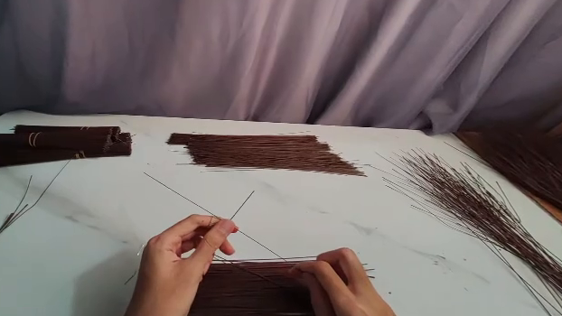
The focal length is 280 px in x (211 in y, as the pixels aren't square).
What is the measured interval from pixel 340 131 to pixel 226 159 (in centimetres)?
27.5

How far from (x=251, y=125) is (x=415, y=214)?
0.337 meters

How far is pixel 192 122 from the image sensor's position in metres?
0.608

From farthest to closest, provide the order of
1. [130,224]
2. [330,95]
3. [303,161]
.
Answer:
[330,95] > [303,161] > [130,224]

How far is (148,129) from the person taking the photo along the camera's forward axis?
0.566m

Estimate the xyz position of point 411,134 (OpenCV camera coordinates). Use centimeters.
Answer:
(27.4, -7.6, 69.5)

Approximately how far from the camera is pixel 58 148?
0.441 m

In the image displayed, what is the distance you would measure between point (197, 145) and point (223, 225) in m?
0.284

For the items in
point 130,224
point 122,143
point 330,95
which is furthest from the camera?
point 330,95

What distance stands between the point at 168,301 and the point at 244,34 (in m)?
0.463

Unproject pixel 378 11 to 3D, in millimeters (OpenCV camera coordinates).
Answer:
(170, -332, 470)

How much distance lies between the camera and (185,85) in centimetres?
51.3

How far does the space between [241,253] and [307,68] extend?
0.416 m

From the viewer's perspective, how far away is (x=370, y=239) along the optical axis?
0.457 metres

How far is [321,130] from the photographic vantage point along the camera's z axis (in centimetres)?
65.2

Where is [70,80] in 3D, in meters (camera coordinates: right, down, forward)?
(-0.420, -0.197, 0.467)

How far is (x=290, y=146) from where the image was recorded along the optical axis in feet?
1.916

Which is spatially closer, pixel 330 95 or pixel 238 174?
pixel 238 174

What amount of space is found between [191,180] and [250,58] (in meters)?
0.306

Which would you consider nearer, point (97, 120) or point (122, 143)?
point (122, 143)

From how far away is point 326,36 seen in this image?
18.18 inches

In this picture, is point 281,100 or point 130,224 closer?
point 130,224

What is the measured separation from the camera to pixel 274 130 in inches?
24.52
